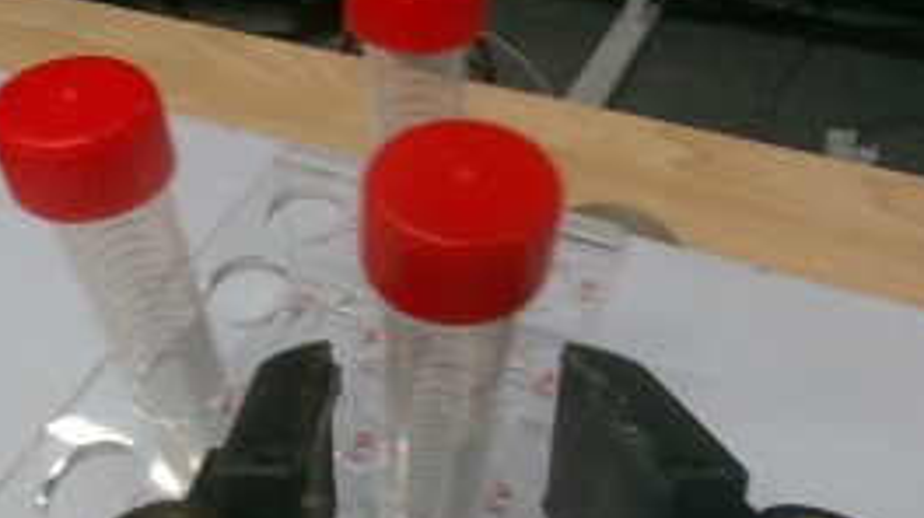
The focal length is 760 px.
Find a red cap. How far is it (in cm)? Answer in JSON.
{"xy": [75, 117], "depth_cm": 8.7}
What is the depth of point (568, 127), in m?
0.325
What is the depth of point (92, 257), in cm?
10.0
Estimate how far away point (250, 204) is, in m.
0.164
